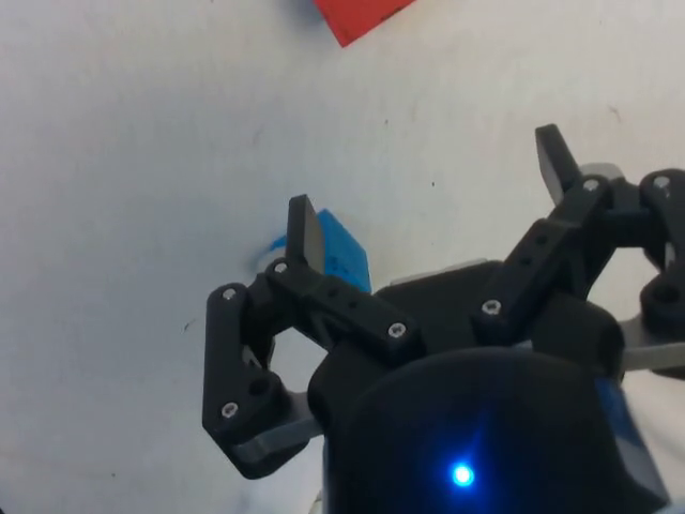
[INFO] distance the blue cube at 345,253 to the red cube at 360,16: 6.3 in
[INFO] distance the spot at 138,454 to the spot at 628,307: 17.7 in
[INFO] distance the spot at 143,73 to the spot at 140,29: 1.0 in
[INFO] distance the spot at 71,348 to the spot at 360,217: 10.0 in
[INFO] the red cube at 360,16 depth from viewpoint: 12.6 in
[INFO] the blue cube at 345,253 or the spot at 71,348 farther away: The spot at 71,348
